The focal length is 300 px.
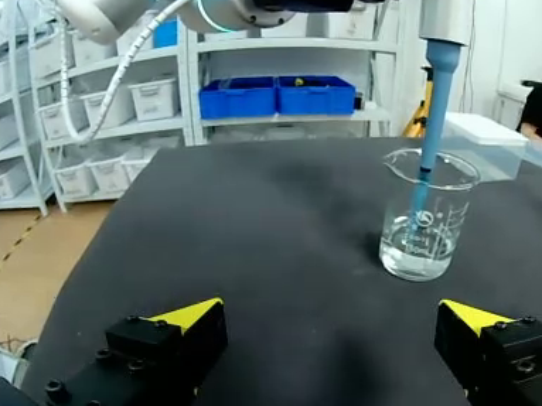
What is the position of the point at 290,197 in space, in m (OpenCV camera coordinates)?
(0.021, -0.006, 0.319)

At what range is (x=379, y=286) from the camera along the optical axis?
0.197 m

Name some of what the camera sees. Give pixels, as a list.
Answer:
- beaker (428, 217)

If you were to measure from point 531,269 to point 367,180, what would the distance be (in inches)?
8.41

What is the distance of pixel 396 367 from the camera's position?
139mm

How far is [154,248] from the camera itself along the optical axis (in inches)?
9.98

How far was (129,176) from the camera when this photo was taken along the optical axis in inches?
68.38

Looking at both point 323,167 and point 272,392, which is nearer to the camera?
point 272,392

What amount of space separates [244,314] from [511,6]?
3.029 m

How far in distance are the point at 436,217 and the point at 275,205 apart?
17.1cm

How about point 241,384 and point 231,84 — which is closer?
point 241,384

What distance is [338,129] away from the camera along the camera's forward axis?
198.2cm

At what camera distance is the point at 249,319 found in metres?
0.183

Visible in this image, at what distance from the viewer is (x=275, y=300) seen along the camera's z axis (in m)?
0.195

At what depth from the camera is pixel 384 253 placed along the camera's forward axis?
0.684ft

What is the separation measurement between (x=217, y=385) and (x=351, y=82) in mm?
2181

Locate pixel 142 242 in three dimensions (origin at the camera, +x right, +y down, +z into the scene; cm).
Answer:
(-12.2, 3.6, 26.1)

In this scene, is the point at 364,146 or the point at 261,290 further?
the point at 364,146
